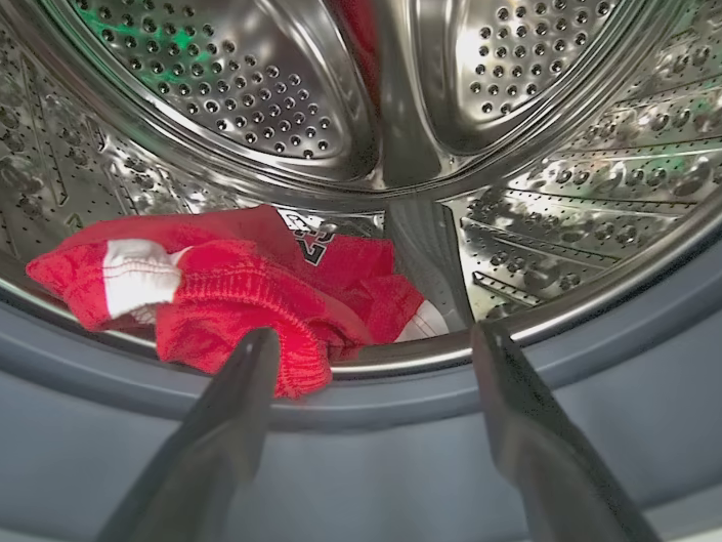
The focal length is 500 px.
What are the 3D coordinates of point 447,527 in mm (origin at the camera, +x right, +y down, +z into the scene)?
(27, 81, 160)

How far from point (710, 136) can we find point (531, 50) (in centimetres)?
15.6

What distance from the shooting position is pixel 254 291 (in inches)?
6.64

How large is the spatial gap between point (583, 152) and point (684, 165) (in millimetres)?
89

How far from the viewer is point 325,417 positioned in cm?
19.1

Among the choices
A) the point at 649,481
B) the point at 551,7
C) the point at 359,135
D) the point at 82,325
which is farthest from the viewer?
the point at 359,135

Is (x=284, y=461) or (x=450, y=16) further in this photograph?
(x=450, y=16)

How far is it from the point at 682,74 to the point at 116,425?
1.237ft

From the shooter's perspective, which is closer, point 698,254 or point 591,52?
point 698,254

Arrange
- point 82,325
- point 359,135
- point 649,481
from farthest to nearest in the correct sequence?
1. point 359,135
2. point 82,325
3. point 649,481

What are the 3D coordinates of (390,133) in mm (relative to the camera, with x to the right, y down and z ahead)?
(26, -124, 448)

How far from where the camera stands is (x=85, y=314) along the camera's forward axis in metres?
0.165

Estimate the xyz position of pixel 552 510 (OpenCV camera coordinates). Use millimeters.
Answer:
(26, 32, 67)

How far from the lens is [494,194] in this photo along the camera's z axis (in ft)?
1.388

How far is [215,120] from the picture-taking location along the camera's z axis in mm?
448

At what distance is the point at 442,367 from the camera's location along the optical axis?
198 mm

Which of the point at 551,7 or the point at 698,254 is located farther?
the point at 551,7

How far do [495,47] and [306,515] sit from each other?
0.360 meters

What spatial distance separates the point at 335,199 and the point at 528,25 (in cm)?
22.7

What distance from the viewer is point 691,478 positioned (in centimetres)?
13.1

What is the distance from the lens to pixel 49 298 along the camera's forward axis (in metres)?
0.175

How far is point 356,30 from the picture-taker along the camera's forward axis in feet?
1.269

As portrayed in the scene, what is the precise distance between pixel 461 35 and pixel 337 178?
177mm
